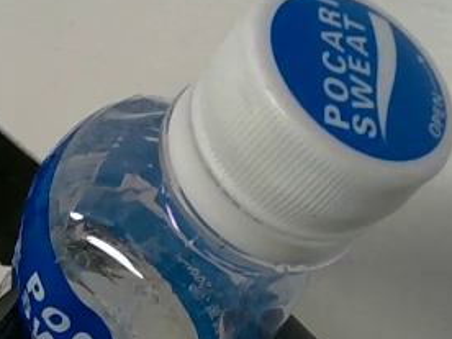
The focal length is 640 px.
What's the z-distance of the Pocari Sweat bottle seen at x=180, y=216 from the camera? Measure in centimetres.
The depth is 9.2 centimetres.
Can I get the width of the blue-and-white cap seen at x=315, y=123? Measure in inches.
Just about 1.5 inches.
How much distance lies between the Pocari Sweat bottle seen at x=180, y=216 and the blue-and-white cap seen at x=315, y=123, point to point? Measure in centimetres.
Best guess: 2.6 centimetres.
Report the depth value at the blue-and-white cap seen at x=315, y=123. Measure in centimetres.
Close to 7.3 centimetres.
